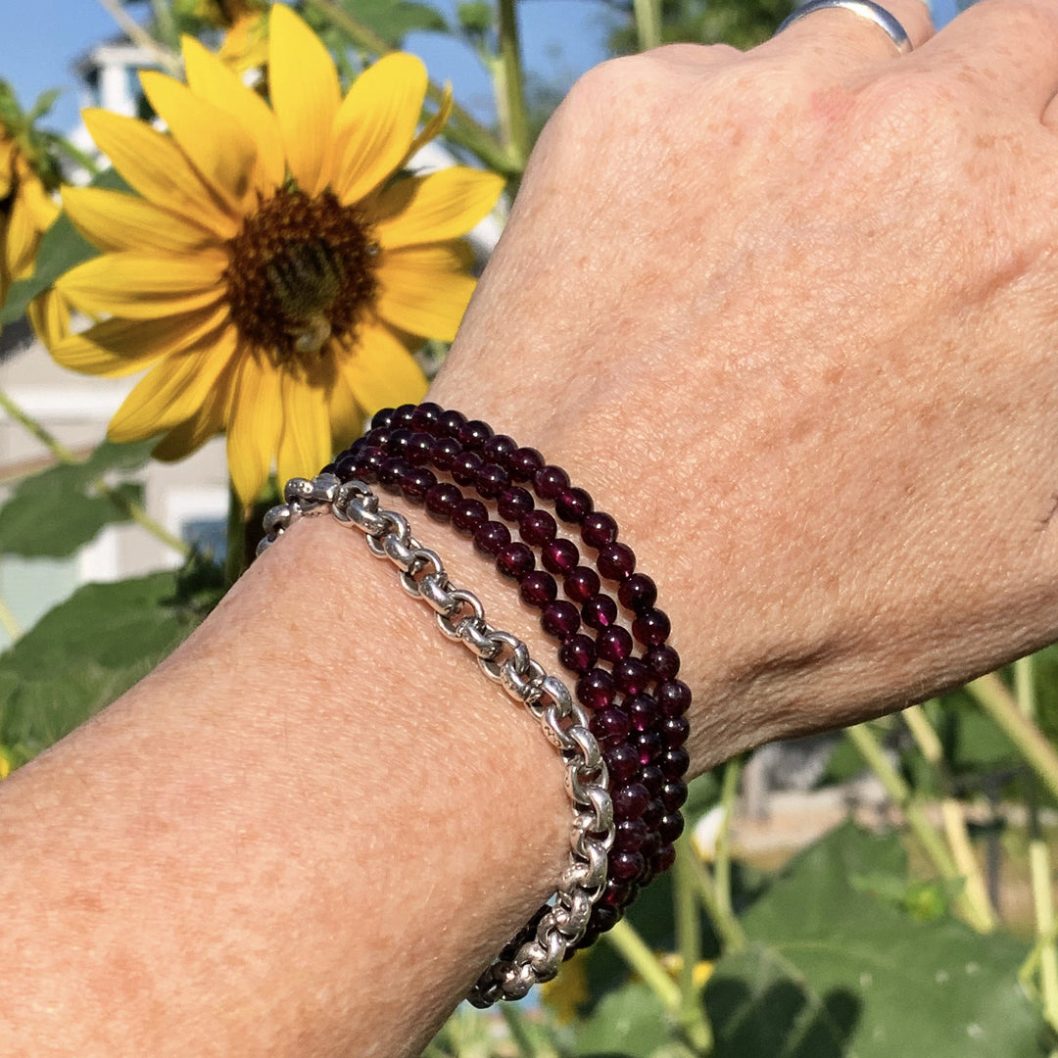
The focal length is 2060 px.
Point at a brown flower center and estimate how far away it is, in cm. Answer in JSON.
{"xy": [301, 274], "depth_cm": 36.0}
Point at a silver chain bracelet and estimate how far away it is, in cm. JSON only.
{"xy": [528, 690], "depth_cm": 27.9}
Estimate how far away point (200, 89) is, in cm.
34.0
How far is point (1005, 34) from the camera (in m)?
0.320
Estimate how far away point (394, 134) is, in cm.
34.9
